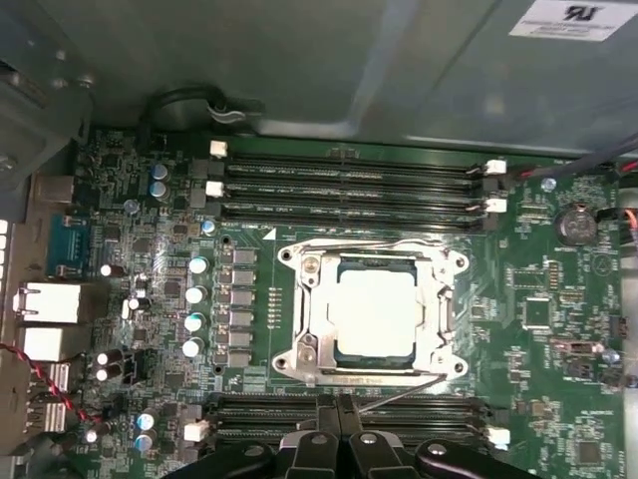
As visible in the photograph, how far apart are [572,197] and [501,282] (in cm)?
6.6

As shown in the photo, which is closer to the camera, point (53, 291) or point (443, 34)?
point (443, 34)

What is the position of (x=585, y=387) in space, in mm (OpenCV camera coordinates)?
(147, 79, 215)

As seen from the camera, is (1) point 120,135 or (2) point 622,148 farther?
(1) point 120,135

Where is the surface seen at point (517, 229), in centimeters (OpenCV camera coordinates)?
(11.1, -0.9, 22.0)

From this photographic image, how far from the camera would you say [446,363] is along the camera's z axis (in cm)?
20.4

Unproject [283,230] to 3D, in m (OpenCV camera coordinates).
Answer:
(-0.019, -0.008, 0.209)

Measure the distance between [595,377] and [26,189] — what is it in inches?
11.89

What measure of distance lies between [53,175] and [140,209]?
0.134 feet

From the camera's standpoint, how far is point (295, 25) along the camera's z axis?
0.126 metres

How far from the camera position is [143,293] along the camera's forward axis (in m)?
0.202

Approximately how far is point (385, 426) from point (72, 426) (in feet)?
0.499

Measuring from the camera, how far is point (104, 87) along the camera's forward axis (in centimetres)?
16.5

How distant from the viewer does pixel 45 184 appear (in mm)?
177

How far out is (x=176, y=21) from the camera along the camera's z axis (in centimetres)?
12.6

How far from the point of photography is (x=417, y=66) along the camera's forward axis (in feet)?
0.468

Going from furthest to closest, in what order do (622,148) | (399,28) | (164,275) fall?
1. (164,275)
2. (622,148)
3. (399,28)

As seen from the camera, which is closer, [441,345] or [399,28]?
[399,28]

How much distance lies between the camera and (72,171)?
199mm

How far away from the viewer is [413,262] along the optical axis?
0.678 feet

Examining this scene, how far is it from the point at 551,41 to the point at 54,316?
21.7 cm

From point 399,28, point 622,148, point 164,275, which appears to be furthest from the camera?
point 164,275

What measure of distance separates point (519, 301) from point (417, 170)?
0.302ft
